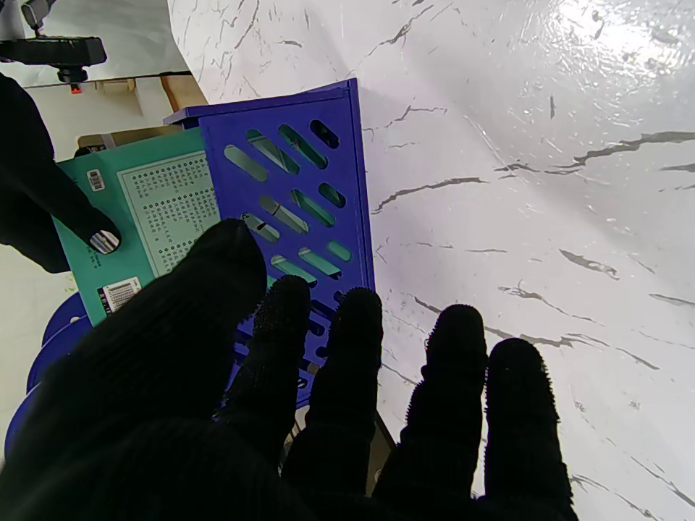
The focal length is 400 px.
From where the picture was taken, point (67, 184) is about 249 mm away.
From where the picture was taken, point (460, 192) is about 238 mm away.
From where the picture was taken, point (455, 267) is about 260 mm away.
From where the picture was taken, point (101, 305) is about 284 mm away.
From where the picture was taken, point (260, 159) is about 283 mm away.
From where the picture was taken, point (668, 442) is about 170 mm away.
